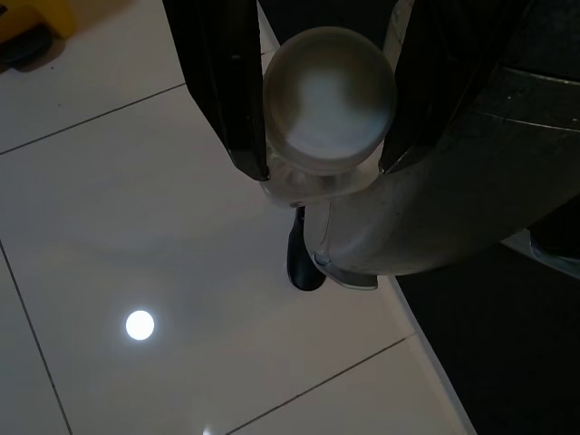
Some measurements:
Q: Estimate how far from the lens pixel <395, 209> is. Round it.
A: Its depth is about 13 centimeters.
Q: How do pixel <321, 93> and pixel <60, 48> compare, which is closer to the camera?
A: Pixel <321, 93> is closer to the camera.
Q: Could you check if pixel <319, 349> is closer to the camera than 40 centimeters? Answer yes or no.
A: No.
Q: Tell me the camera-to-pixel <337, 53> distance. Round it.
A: Maybe 9 centimeters.
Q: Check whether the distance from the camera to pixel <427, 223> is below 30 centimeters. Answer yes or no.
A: Yes.
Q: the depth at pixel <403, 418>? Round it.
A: I'd estimate 58 centimeters.
